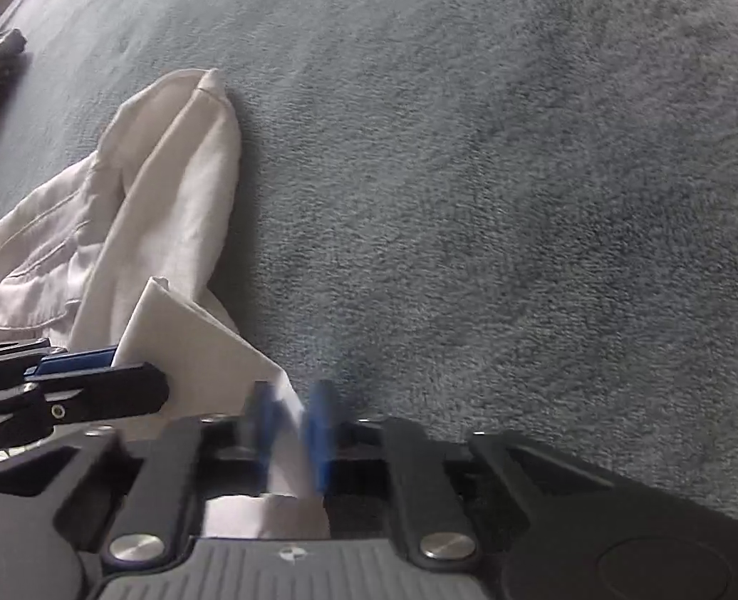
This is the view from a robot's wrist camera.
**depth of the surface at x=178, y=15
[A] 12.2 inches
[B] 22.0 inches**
[A] 12.2 inches

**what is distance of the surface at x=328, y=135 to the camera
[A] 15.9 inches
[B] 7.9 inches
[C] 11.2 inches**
[B] 7.9 inches

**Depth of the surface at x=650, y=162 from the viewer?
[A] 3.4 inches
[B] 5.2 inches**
[B] 5.2 inches

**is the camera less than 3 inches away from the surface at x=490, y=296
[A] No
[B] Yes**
[A] No

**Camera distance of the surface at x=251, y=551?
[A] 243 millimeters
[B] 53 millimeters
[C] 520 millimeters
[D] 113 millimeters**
[B] 53 millimeters

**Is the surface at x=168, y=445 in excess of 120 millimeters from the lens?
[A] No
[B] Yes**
[A] No

